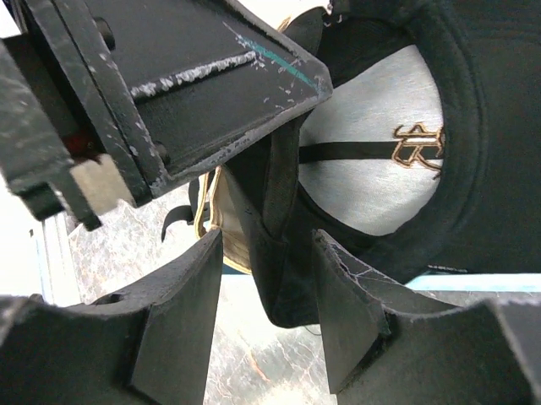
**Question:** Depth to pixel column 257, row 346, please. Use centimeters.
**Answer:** 29.7

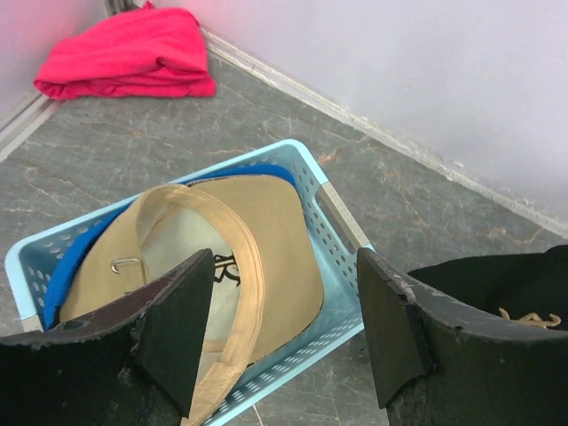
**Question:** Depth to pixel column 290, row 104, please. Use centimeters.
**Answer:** 51.6

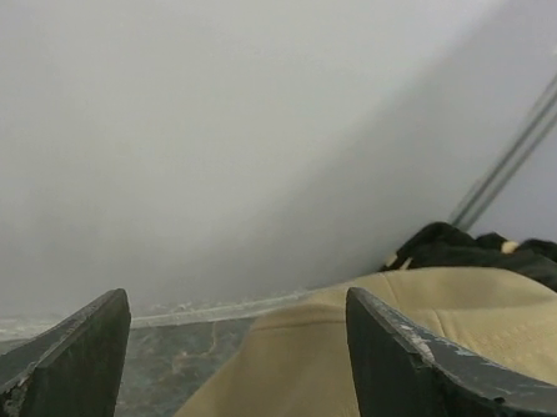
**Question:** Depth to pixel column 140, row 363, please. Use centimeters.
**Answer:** 48.5

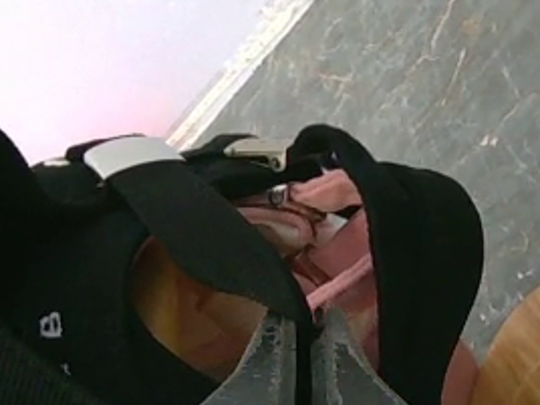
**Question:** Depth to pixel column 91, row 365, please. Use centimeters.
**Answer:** 14.4

